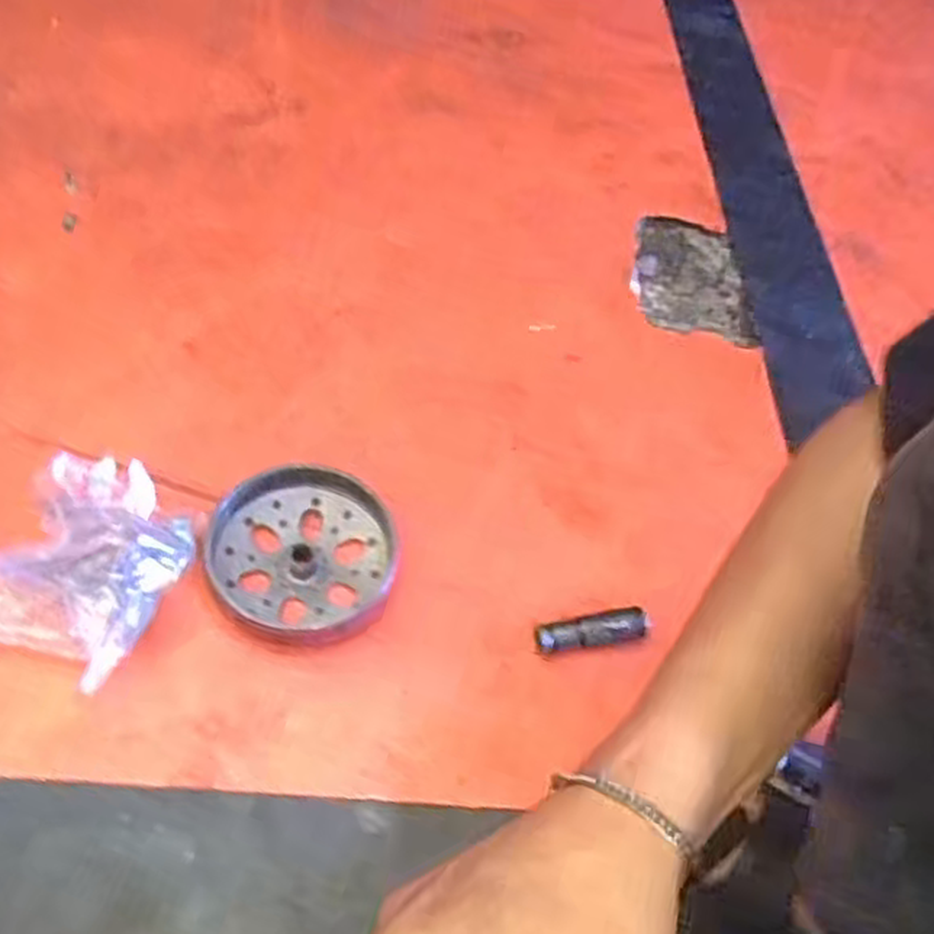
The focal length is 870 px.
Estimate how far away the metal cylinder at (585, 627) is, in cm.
60.4
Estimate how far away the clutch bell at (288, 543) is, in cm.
62.3
